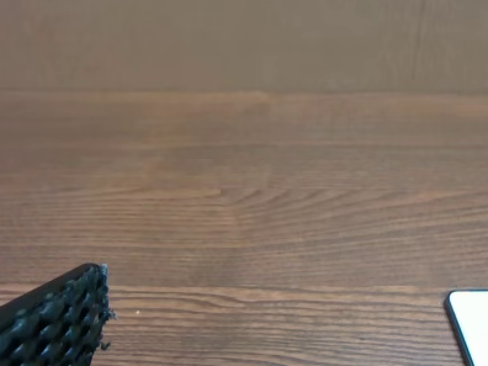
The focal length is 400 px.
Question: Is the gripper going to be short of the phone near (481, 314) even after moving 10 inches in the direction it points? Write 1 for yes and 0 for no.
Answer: 0

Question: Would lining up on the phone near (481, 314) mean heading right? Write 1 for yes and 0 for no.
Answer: 1

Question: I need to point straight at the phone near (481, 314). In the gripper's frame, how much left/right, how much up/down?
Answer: 4.9 inches right / 6.0 inches down

